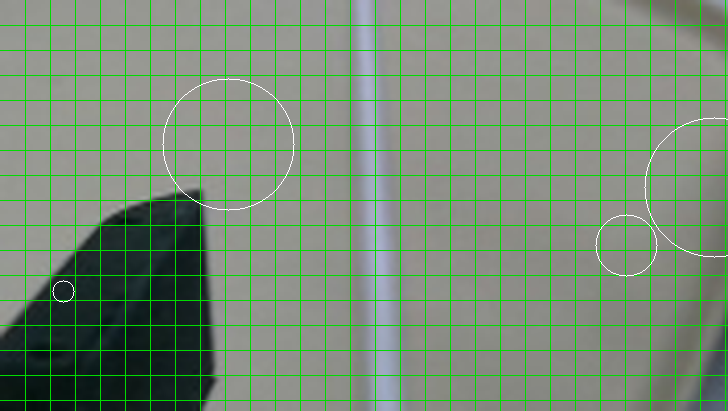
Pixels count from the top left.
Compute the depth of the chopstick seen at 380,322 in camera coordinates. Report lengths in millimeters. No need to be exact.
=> approx. 189 millimeters
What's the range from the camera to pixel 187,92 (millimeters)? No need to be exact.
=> approx. 225 millimeters
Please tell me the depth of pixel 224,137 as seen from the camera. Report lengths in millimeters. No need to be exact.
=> approx. 217 millimeters
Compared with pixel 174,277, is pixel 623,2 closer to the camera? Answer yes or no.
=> no
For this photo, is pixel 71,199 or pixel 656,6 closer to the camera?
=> pixel 71,199
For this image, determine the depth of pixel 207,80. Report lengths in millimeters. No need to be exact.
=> approx. 229 millimeters
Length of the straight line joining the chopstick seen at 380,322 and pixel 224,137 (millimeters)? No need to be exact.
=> approx. 62 millimeters
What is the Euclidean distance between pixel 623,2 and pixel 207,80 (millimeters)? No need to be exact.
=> approx. 123 millimeters
